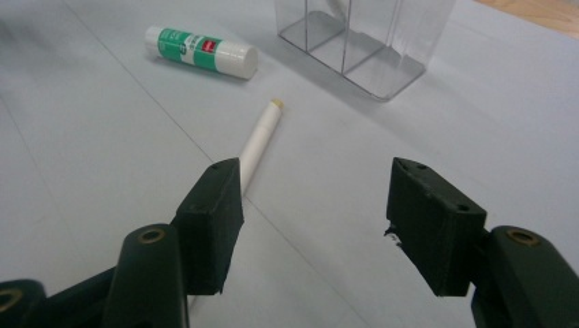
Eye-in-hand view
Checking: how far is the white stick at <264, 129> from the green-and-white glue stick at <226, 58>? 7.2 cm
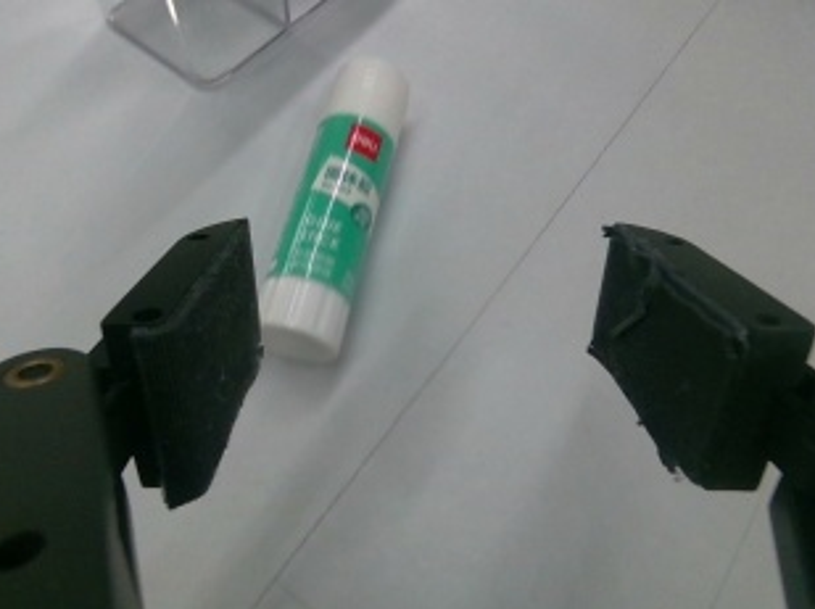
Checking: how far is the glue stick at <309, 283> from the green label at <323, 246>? 1.2 cm
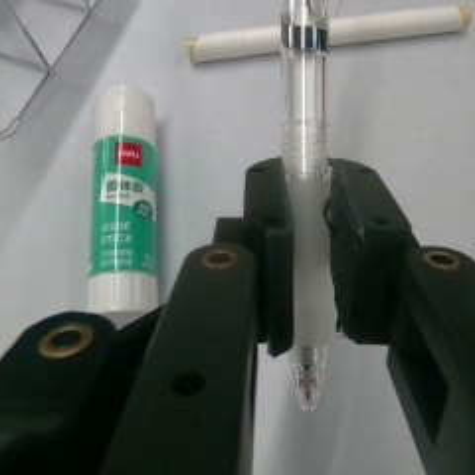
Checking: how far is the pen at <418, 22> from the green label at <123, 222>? 17.5 cm
